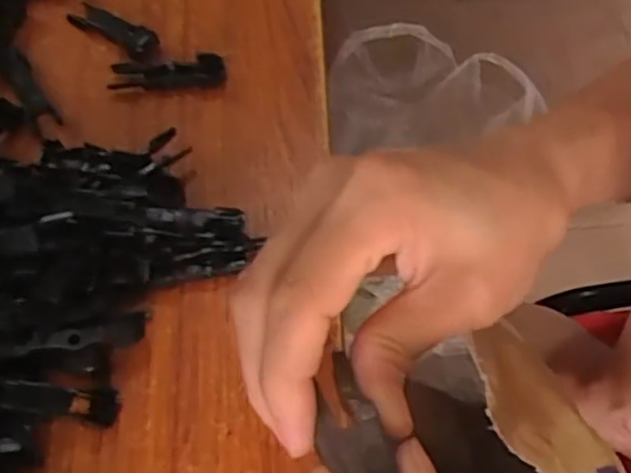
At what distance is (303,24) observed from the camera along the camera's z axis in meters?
0.346

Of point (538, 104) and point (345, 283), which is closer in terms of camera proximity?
point (345, 283)

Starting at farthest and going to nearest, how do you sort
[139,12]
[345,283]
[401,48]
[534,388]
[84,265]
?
[401,48], [139,12], [534,388], [84,265], [345,283]

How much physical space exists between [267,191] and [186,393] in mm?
96

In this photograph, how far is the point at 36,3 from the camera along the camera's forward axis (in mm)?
367

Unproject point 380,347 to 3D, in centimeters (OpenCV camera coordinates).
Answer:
(1.9, 3.2, 19.3)

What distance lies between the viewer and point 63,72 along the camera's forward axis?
1.130 feet

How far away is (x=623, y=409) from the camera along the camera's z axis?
366 millimetres

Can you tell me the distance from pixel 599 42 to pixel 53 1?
991mm

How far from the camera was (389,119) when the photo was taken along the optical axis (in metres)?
0.852

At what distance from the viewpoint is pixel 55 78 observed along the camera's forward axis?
0.342 meters

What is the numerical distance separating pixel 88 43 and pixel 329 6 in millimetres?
820

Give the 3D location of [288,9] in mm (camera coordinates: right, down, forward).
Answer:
(-14, -118, 351)

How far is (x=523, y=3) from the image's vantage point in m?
1.151

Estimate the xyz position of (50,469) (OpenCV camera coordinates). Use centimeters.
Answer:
(-9.8, 8.7, 25.0)

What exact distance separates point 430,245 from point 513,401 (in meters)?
0.135

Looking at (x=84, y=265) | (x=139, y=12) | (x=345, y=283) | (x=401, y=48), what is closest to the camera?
(x=345, y=283)

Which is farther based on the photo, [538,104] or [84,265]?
[538,104]

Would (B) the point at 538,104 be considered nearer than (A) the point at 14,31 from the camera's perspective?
No

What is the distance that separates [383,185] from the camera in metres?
0.180

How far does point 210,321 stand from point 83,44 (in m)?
0.175

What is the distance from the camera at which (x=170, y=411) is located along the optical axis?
0.258 m

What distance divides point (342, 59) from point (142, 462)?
24.08 inches
